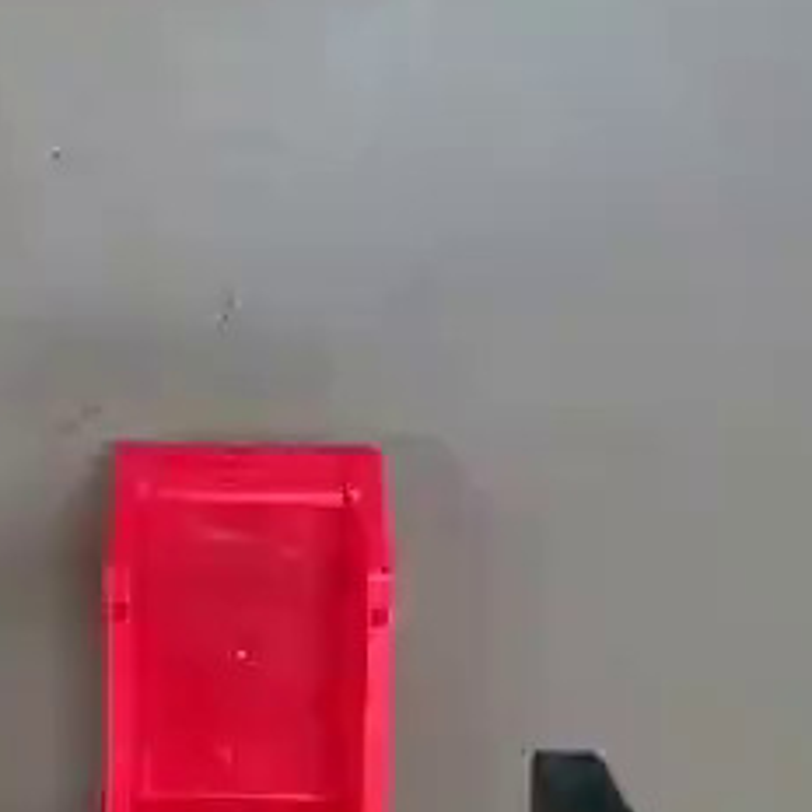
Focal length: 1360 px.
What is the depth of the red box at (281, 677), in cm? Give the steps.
True span ≈ 11.1 cm
Opposite edges: (105, 675), (388, 679)
Span in pixels = √((388 − 105)² + (679 − 675)²) = 283 px
Distance = focal length × true span ÷ span in pixels = 1360 × 11.1 ÷ 283 = 53.3 cm
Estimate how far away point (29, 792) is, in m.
0.609
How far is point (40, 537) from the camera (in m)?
0.598
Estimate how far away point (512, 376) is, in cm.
58.6
